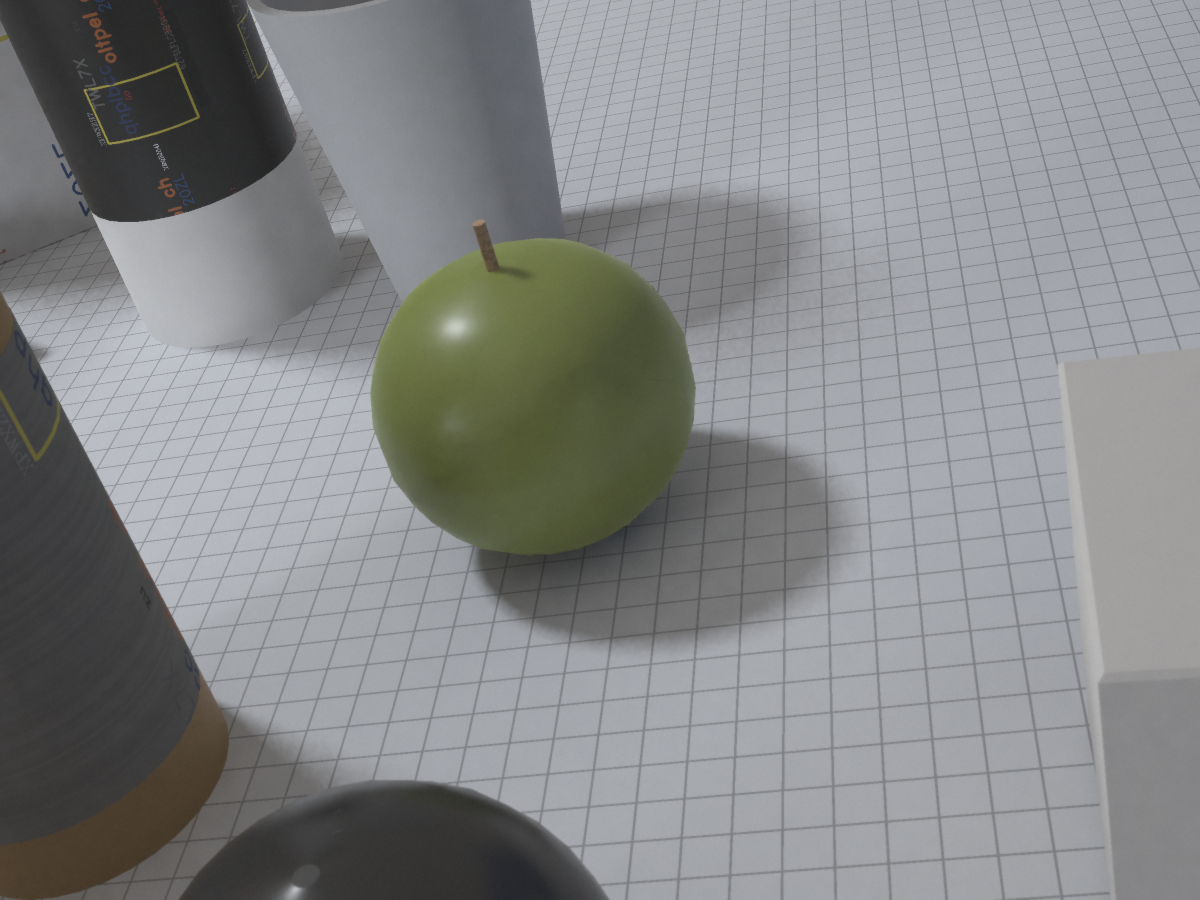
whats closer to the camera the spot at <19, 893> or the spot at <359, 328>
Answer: The spot at <19, 893>.
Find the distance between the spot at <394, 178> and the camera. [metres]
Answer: 0.396 m.
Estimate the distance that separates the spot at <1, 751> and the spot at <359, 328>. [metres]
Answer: 0.187 m.
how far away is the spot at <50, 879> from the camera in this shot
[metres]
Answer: 0.282 m.
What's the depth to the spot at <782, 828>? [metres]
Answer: 0.259 m.
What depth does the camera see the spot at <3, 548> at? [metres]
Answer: 0.251 m.
